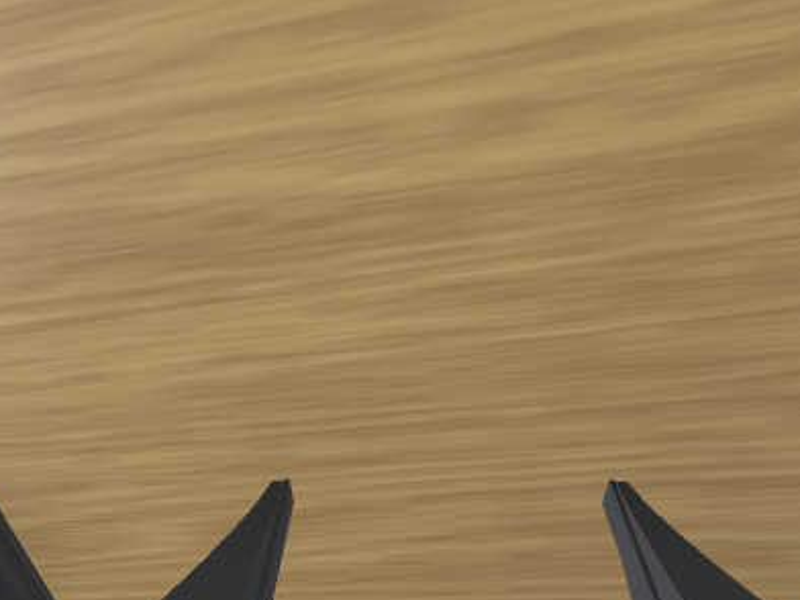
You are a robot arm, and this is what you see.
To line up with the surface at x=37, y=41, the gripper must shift left.
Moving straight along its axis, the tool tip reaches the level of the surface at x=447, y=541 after 0.01 m.
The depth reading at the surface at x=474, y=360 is 0.11 m.
